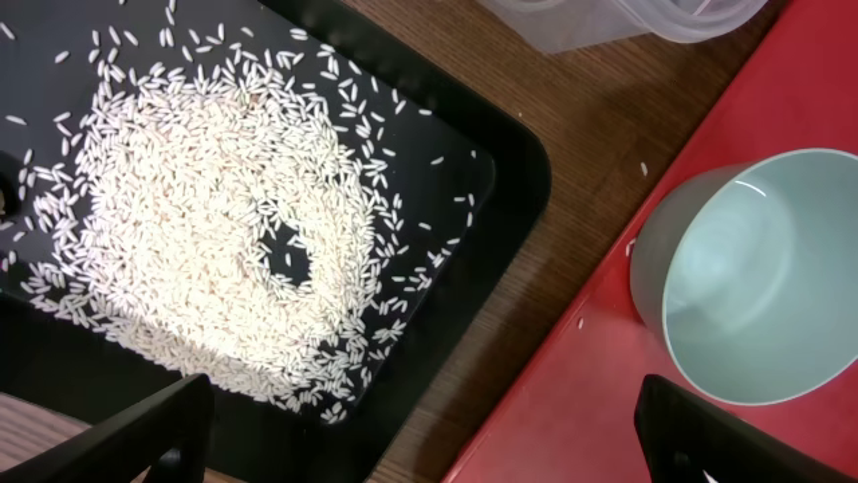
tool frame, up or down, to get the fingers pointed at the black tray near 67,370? down
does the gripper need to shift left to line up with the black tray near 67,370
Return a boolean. true
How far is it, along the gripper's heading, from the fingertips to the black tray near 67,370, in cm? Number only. 7
